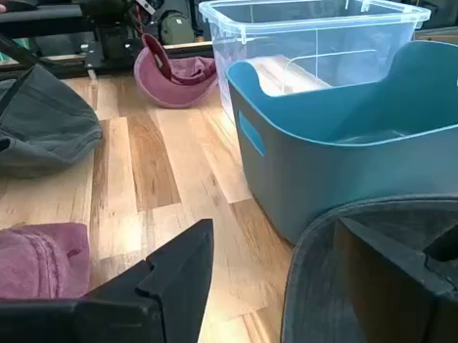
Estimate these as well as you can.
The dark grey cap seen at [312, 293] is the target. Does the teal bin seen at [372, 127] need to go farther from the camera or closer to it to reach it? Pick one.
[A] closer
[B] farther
[A]
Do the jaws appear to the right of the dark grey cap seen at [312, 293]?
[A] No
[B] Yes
[A]
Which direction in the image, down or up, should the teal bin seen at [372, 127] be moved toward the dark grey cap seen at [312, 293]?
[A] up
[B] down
[B]
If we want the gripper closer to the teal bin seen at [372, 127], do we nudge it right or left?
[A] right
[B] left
[A]
